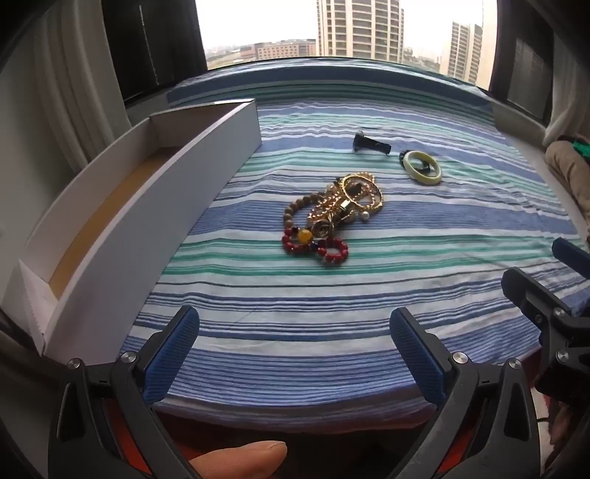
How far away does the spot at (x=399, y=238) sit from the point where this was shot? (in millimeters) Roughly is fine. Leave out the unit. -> 266
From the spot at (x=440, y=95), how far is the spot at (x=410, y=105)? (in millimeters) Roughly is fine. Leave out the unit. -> 141
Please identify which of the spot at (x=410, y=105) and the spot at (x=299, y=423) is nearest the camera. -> spot at (x=299, y=423)
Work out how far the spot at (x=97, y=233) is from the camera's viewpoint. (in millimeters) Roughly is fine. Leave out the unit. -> 317
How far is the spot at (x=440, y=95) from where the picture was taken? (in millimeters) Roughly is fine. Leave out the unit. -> 551
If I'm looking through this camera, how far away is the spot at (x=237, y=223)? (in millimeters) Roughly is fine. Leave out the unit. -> 291
